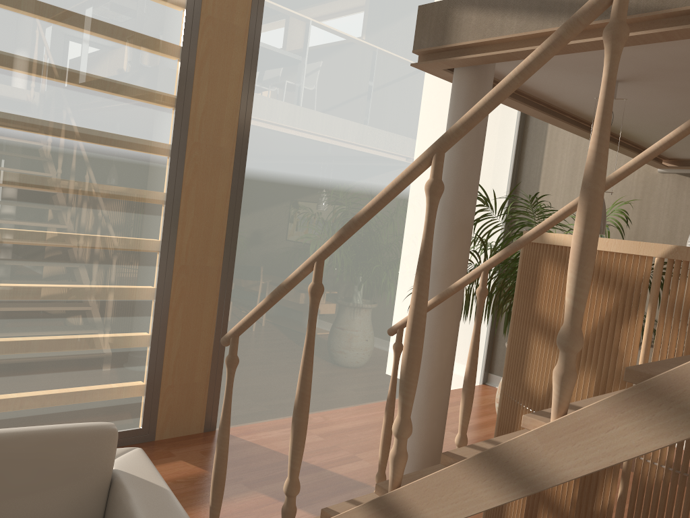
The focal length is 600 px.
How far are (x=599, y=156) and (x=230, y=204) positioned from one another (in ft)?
10.3

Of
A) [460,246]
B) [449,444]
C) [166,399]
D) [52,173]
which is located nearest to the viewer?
[460,246]

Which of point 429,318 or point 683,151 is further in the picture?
point 683,151

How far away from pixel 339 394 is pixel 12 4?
3.57m

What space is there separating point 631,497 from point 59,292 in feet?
9.86

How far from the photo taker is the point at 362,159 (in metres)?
4.89

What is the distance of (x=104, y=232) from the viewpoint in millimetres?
3520

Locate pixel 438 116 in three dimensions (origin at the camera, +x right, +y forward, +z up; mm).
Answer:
(861, 5472, 1305)

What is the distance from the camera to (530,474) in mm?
1299

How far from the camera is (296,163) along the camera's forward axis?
14.5ft

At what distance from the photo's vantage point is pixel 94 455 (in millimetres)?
2109

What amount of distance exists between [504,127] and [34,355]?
483cm

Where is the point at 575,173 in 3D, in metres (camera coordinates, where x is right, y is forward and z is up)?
(2.31, 5.98, 0.86)

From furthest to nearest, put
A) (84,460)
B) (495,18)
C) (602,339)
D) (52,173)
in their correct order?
(52,173) > (495,18) > (602,339) > (84,460)

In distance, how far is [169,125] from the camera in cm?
371

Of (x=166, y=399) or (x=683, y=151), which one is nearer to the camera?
(x=166, y=399)

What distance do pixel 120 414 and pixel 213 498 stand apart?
1767 mm

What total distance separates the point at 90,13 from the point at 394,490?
3.04m

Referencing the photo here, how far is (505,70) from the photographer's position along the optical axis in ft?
10.4

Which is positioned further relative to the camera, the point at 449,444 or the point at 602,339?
the point at 449,444

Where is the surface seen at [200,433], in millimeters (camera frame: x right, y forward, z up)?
(-1003, 4147, -1209)

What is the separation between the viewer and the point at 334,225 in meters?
4.77

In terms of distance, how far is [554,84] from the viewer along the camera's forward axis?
10.9 ft
